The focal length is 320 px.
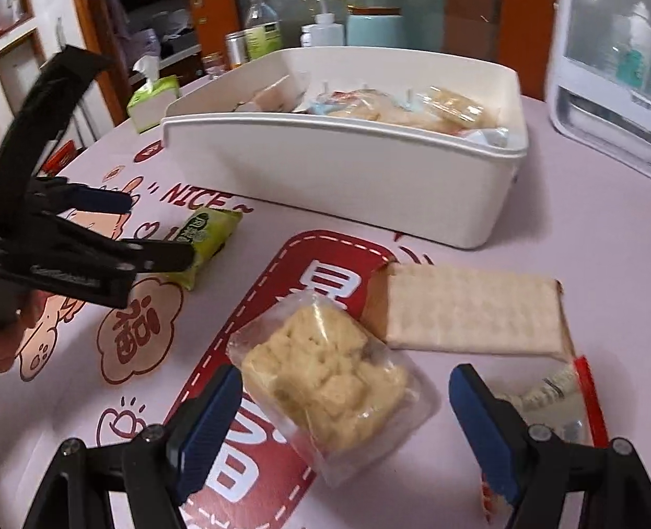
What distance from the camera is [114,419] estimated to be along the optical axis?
0.156 metres

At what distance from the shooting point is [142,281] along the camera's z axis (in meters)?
0.232

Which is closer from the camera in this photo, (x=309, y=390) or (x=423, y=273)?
(x=309, y=390)

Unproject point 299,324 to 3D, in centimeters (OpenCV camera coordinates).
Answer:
(-1.3, 3.0, 15.7)

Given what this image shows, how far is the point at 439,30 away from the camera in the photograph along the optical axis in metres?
0.473

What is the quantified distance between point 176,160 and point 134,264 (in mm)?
186

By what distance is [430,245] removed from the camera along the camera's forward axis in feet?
0.718

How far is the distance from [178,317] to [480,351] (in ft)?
0.638

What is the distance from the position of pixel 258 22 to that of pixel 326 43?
18.7 centimetres

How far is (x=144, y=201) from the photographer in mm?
316

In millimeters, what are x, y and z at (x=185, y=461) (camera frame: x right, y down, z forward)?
(-36, 49, 64)

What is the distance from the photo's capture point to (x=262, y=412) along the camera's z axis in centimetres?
15.6

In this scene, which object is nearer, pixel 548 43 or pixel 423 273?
pixel 423 273

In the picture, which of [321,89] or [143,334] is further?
[321,89]

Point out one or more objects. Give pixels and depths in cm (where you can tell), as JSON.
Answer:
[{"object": "clear-wrapped rice cake", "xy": [329, 381]}, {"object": "white bin", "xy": [345, 167], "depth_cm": 20.2}]

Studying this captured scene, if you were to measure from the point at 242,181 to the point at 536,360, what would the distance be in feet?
0.848

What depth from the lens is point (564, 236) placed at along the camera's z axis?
210 mm

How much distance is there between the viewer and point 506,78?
0.271 m
